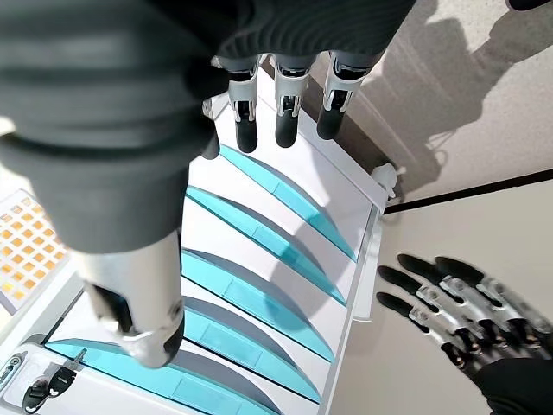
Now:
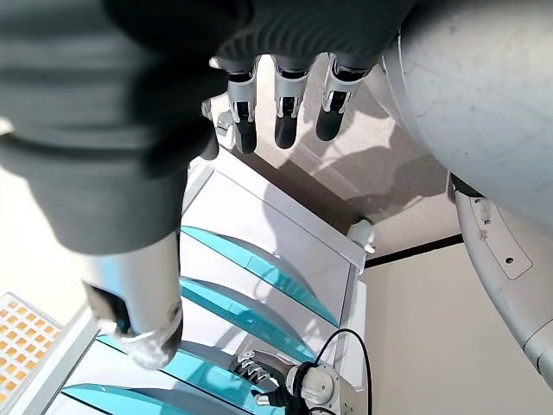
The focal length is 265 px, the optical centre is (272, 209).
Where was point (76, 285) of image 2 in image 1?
hidden
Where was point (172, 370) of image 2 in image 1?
[200, 283]
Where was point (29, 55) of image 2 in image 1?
on the gripper
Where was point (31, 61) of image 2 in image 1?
on the gripper
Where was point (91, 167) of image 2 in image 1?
on the gripper
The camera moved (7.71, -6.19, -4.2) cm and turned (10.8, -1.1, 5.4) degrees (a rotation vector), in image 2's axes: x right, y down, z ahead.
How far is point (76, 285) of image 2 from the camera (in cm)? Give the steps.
Match in image 1: hidden, so can't triangulate
Depth ~ 57.5 cm
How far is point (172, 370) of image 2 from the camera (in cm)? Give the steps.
Match in image 1: (200, 283)
Lens distortion: small
Without the rotation = (200, 283) rotated by (-10.8, 1.1, -5.4) degrees = (210, 347)
Shift in x = 210 - 172 = 38 px
Pixels from centre = 210 - 272 = -62 px
Depth = (focal length * move right - pixels from centre * move ahead) / shift = (265 * 7.71 - (-62) * (-4.2)) / 38 = (2043.15 - 260.4) / 38 = 1782.75 / 38 = 46.9 cm
